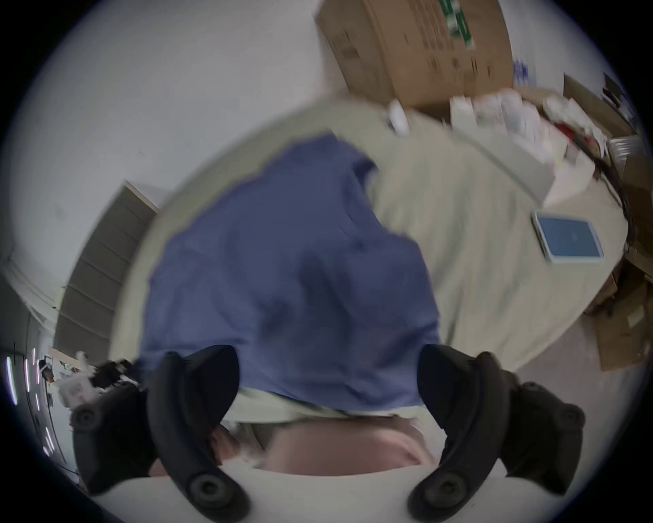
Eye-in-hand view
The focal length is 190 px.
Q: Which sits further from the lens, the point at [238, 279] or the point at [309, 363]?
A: The point at [238, 279]
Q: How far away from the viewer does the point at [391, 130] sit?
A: 36.2 centimeters
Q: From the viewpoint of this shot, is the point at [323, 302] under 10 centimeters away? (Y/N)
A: N
